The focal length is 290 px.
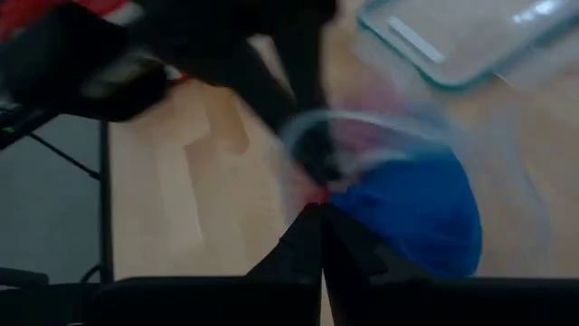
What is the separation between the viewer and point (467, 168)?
0.255m

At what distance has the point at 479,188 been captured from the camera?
0.805 ft

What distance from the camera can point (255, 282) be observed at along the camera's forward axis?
35mm

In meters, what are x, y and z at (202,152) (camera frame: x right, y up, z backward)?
(-0.112, 0.015, -0.365)

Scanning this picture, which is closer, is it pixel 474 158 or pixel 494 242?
pixel 494 242

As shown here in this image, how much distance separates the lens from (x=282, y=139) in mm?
105

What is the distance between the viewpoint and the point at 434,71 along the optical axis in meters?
0.305

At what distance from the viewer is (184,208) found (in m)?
0.334

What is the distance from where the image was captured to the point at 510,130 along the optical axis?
0.847 feet

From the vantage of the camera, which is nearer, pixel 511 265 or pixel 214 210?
pixel 511 265

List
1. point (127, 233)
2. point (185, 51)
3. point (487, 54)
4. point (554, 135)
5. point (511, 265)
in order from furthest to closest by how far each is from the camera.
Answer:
point (127, 233), point (487, 54), point (554, 135), point (511, 265), point (185, 51)

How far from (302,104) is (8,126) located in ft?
2.082

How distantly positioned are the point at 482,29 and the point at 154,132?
1.379 feet

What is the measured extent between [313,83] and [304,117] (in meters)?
0.014

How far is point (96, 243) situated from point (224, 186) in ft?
0.580

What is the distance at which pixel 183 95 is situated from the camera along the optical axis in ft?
1.403

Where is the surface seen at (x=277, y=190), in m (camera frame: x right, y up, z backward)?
(-0.016, -0.027, -0.307)
